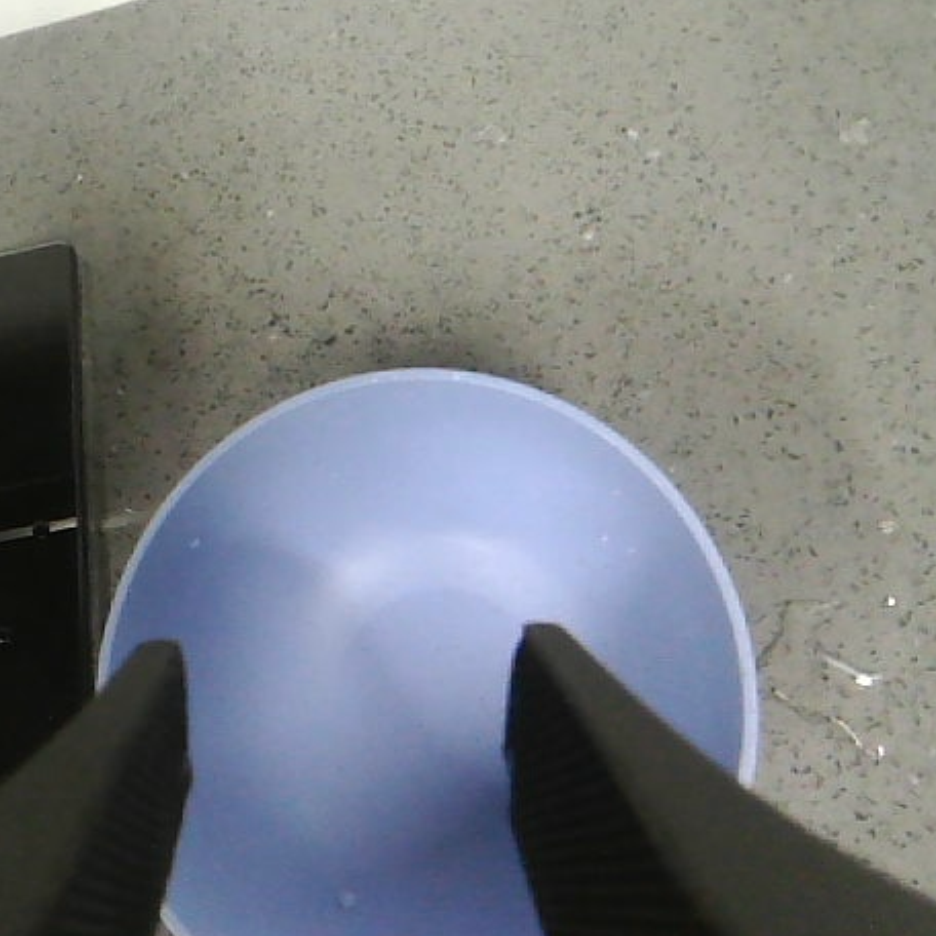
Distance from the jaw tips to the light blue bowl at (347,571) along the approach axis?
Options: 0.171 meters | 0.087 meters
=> 0.171 meters
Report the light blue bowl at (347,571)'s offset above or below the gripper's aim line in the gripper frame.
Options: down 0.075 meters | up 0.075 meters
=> down 0.075 meters
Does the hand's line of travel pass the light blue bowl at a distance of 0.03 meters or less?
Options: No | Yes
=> No
